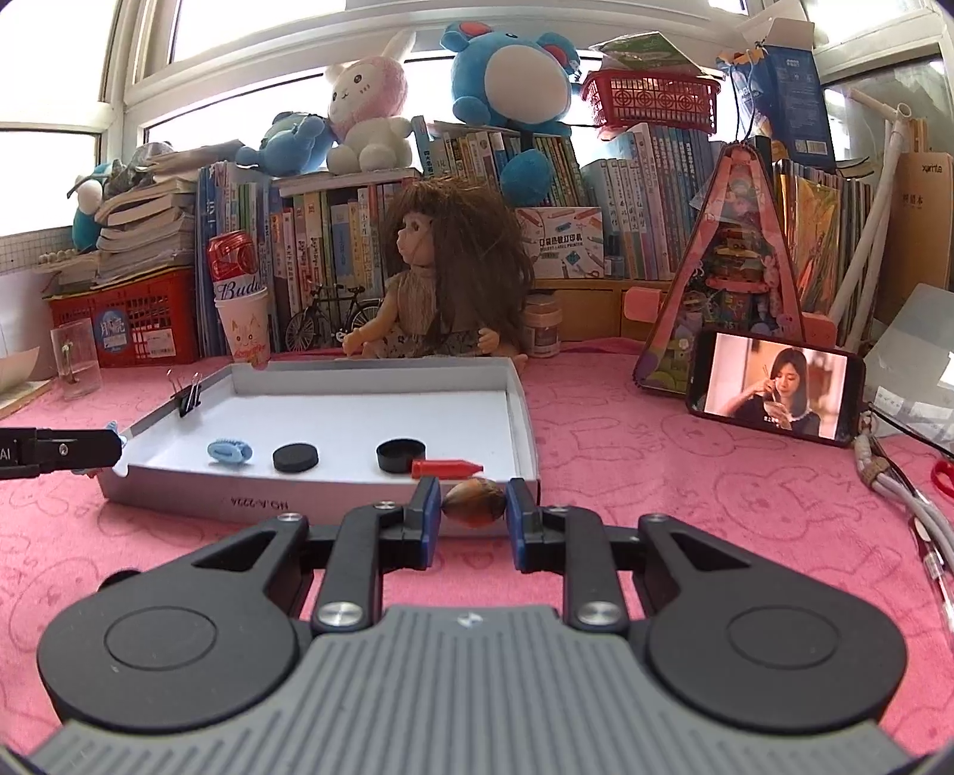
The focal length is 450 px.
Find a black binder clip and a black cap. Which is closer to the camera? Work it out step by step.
Black binder clip: at (188, 398), depth ≈ 34.7 cm
Black cap: at (401, 455), depth ≈ 29.4 cm
Compare the depths: 29.4 < 34.7
Answer: black cap
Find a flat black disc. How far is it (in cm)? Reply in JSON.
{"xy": [296, 458], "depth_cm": 29.0}
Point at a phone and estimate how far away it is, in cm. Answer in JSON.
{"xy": [776, 393], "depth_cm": 31.7}
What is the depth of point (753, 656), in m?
0.04
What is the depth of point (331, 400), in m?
0.41
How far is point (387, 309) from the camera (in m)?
0.53
